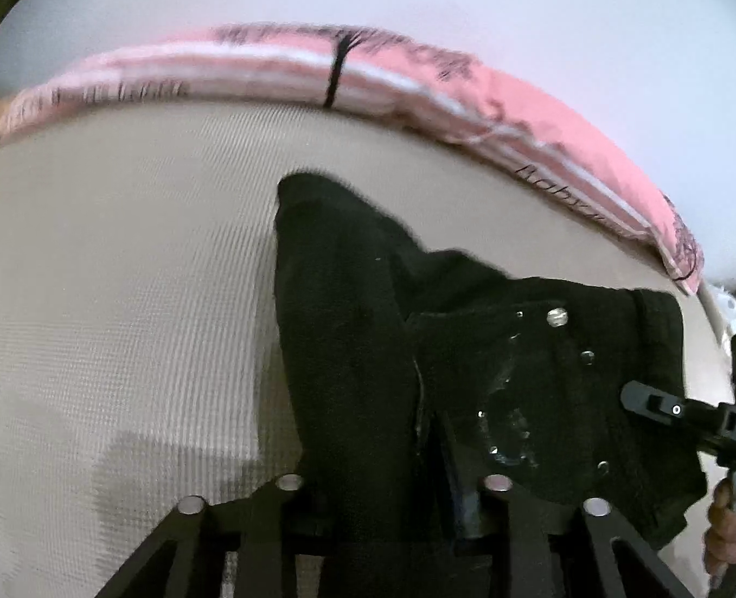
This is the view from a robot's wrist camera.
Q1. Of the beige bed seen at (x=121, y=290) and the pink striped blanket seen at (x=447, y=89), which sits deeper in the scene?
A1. The pink striped blanket sits farther back.

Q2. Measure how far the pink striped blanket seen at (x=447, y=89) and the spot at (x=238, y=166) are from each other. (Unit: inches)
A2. Just about 6.7 inches.

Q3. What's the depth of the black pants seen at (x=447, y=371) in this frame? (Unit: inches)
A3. It's 5.0 inches away.

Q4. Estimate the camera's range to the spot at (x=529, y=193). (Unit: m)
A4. It's roughly 0.295 metres from the lens.

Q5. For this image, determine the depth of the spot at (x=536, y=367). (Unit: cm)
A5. It's about 13.9 centimetres away.

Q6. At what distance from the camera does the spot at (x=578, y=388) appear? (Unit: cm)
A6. It's 13.8 centimetres away.

